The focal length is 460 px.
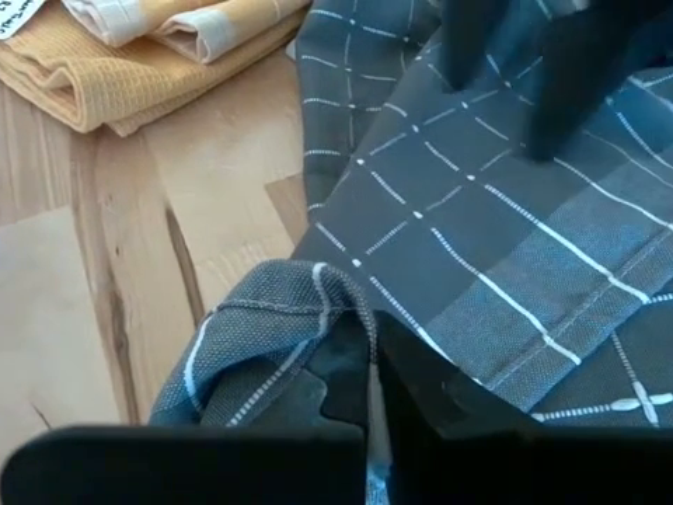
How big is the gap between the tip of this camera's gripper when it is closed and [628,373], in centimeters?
9.3

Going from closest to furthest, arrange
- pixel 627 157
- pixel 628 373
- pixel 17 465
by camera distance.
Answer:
pixel 17 465 → pixel 628 373 → pixel 627 157

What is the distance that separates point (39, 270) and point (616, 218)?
0.238 m

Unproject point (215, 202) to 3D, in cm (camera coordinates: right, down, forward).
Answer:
(-5.7, -2.4, 21.2)

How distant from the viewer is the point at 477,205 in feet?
0.588

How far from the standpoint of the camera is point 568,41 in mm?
185

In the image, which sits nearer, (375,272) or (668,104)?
(375,272)

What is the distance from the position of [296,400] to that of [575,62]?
0.182 metres

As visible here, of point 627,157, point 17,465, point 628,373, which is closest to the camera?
point 17,465

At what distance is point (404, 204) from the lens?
0.180 metres

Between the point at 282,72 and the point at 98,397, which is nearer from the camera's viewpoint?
the point at 98,397

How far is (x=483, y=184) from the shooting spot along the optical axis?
185 millimetres

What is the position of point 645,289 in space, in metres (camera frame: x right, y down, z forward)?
(0.106, 0.013, 0.155)

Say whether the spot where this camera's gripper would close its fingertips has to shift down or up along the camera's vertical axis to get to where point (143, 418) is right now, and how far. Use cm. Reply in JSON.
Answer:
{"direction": "down", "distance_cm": 4.1}

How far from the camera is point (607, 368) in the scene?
0.472 feet

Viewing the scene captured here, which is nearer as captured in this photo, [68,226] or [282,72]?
[68,226]

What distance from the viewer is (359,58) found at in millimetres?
254

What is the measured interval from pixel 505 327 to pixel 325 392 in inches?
4.12

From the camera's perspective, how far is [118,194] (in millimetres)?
214

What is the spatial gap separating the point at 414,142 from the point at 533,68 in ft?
0.243

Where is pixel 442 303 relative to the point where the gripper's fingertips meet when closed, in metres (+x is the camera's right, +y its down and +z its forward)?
(0.028, -0.001, 0.048)

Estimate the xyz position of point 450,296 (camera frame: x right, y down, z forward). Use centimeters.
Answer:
(4.0, 1.5, 15.8)

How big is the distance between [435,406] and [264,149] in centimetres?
19.2

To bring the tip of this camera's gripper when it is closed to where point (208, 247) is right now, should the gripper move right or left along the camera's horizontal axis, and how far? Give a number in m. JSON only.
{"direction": "left", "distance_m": 0.065}

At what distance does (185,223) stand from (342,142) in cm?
8.4

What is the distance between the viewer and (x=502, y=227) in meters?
0.173

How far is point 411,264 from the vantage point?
165 millimetres
